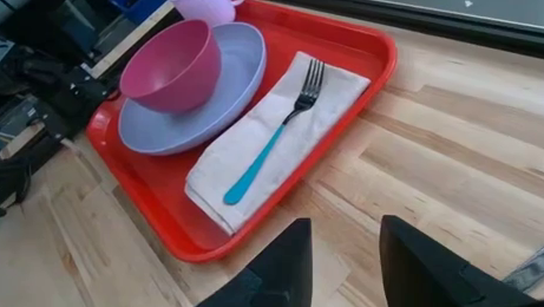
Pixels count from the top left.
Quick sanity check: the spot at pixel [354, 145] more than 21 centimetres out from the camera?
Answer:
yes
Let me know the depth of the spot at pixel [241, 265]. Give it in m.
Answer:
0.391 metres
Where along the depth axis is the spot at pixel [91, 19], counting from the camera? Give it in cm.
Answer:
318.9 centimetres
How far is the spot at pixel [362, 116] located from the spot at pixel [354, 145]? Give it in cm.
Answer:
4.1 centimetres
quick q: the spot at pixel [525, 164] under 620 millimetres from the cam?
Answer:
yes
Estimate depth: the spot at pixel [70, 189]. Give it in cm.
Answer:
62.0 centimetres
